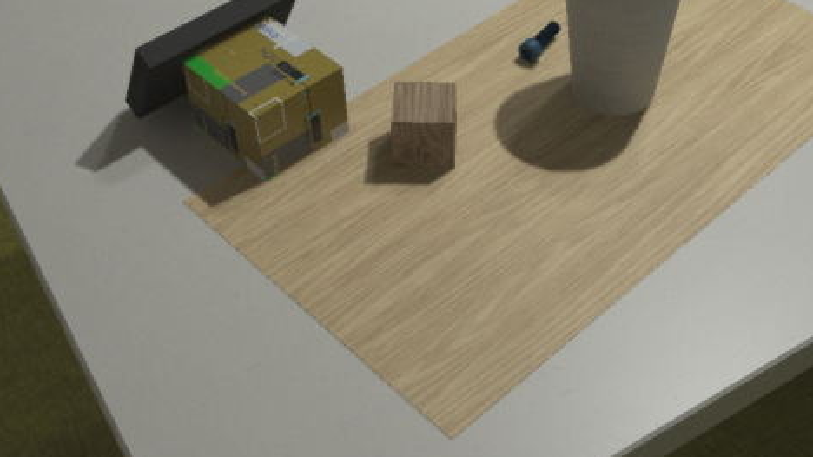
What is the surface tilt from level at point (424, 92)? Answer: 0°
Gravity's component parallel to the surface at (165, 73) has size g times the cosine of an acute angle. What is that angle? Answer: 30°
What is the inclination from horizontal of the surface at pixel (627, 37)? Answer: 84°
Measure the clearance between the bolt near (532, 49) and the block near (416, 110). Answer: 82 millimetres
